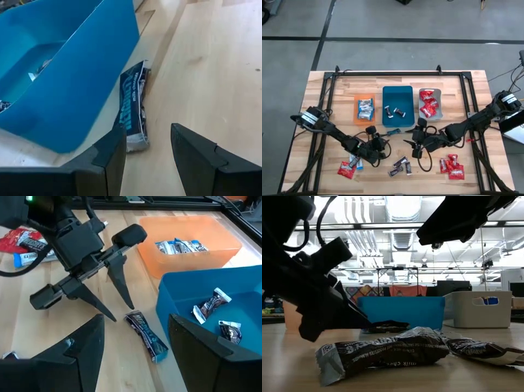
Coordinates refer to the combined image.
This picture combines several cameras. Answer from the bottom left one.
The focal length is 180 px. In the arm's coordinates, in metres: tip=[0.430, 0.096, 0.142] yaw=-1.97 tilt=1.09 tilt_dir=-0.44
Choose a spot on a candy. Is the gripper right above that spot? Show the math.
Candy: at (148, 338)
Spot straight below the gripper: (124, 387)
Error right in the picture ≈ 0.032 m
Error up in the picture ≈ 0.057 m
Picture right, in the arm's axes = (cos(yaw), sin(yaw)) = (cos(-1.97), sin(-1.97)) = (-0.389, -0.921)
Picture up, in the arm's axes = (-sin(yaw), cos(yaw)) = (0.921, -0.389)
Move = error right × picture right + error up × picture up = 0.032 × (-0.389, -0.921) + 0.057 × (0.921, -0.389) = (0.040, -0.052) m
New position = tip + move = (0.430, 0.096) + (0.040, -0.052) = (0.470, 0.044) m
Length of the move = √(0.040² + (-0.052)²) = 0.066 m
Lined up (within 0.02 m)? 0.066 ≥ 0.02, so no
